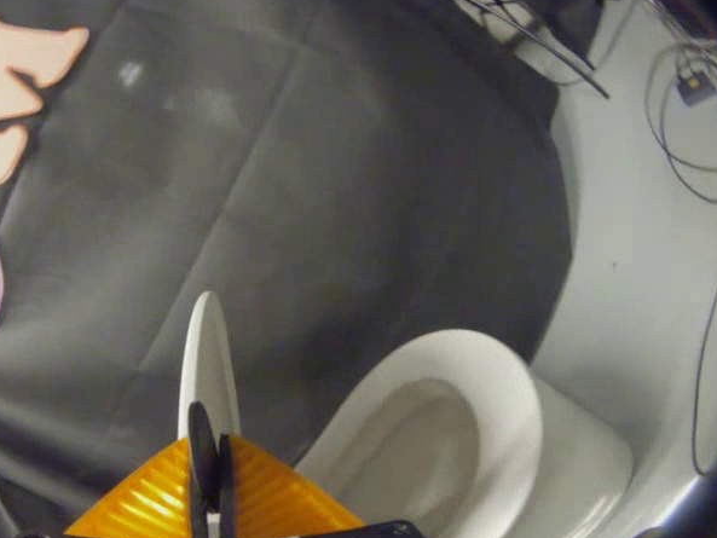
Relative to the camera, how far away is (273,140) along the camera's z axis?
1.753 feet

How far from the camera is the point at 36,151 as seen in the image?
442mm

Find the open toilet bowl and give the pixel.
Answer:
(461, 434)

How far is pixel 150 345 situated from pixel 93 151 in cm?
36.9

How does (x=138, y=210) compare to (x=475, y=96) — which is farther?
(x=475, y=96)

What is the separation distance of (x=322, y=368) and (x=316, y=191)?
0.31m

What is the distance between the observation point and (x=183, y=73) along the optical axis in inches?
19.16

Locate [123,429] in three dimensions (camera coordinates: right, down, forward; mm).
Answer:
(-383, 337, 538)

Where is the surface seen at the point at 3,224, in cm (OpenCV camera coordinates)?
(-57.6, -8.8, 44.2)

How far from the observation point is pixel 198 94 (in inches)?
19.61

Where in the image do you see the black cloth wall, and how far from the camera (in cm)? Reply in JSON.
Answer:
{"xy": [279, 181], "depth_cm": 54.5}

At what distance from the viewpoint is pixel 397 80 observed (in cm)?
56.6

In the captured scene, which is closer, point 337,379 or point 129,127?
point 129,127

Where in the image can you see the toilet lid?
[208, 363]

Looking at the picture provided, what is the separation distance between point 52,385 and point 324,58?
79.2 centimetres

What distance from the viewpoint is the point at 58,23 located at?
1.338 ft

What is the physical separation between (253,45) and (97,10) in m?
0.32

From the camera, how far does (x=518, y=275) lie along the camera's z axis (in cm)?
65.3

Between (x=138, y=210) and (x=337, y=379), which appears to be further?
(x=337, y=379)

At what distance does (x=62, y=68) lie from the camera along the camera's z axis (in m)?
0.43
